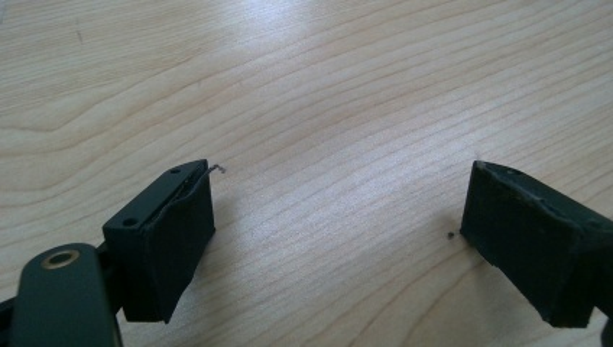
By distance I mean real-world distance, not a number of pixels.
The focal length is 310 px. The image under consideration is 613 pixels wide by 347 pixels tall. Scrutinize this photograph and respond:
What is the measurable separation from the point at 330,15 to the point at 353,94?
0.05 metres

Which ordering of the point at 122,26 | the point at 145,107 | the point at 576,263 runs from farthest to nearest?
1. the point at 122,26
2. the point at 145,107
3. the point at 576,263

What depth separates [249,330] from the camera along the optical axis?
89mm

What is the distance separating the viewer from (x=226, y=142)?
11.7 centimetres

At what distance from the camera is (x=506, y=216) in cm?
7.3

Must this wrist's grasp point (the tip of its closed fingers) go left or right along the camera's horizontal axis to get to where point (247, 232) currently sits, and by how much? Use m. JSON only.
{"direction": "left", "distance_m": 0.029}

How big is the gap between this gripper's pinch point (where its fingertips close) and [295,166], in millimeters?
14

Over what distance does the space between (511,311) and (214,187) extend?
0.328ft

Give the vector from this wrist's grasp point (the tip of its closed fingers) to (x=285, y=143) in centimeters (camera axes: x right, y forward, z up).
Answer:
(-1.8, 0.5, 1.3)

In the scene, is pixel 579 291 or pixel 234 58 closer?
pixel 579 291

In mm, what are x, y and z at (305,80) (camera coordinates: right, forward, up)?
(0, 130, 39)

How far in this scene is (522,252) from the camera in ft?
0.23

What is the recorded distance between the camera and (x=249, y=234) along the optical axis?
102 millimetres

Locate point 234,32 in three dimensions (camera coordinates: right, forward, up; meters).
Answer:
(-0.033, 0.142, 0.064)

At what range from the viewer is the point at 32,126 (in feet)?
0.40

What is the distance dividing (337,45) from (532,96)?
83 mm

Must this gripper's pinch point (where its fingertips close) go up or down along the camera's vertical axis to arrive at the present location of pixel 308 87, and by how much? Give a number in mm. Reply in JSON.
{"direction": "up", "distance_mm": 37}

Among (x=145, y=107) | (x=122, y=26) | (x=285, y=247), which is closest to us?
(x=285, y=247)

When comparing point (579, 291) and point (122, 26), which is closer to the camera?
point (579, 291)

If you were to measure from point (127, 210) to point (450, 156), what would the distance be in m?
0.10

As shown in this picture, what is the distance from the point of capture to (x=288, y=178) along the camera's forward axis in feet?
0.36

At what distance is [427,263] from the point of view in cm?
9.7

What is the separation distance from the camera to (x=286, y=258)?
9.8 cm

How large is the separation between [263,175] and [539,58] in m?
0.13

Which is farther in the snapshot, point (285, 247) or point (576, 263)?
point (285, 247)

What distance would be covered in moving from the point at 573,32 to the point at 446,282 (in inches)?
5.26

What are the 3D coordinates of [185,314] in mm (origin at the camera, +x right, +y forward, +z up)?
(-35, 91, -41)
